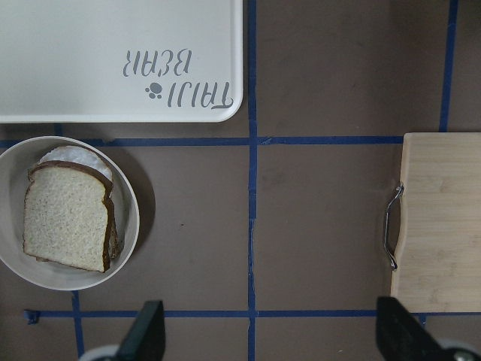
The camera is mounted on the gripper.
| end effector advance needed to reach the plate at [17, 159] | 11.0 inches |
| the plate at [17, 159] horizontal side vs hand | Left |
| vertical aim offset for the plate at [17, 159], gripper frame | Up: 2.1 inches |
